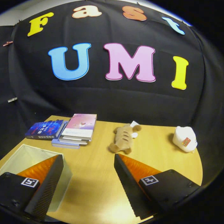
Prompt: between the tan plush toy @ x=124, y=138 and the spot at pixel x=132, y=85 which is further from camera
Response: The spot at pixel x=132, y=85.

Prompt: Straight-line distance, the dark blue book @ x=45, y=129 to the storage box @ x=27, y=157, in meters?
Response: Approximately 0.284 m.

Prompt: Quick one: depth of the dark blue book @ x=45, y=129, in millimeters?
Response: Approximately 550 mm.

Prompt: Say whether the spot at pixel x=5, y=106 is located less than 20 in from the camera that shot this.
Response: No.

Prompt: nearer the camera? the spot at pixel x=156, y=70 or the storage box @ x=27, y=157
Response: The storage box @ x=27, y=157.

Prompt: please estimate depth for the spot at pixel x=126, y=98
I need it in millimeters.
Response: Approximately 756 mm.

